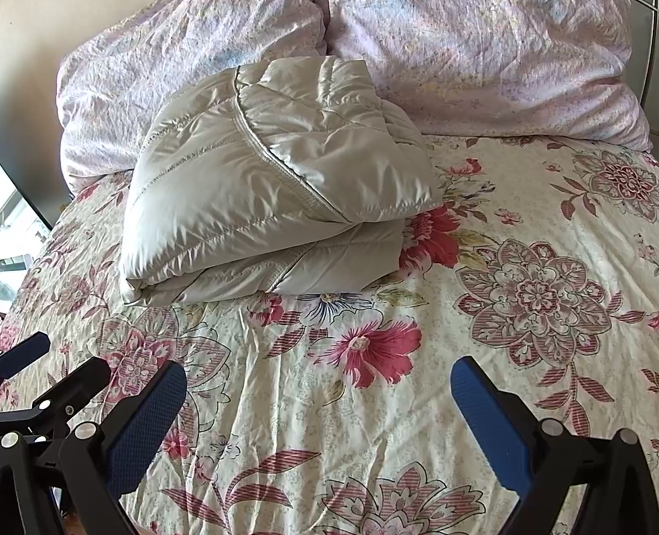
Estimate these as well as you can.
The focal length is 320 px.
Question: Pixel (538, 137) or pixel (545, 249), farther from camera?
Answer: Pixel (538, 137) is more distant.

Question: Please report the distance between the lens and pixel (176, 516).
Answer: 16.9 cm.

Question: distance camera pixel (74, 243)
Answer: Looks like 41.7 cm.

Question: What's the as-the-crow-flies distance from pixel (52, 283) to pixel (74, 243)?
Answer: About 8.4 cm.

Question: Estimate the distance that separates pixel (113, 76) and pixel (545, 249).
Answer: 72.6 cm

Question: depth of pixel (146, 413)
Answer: Approximately 7.4 cm.

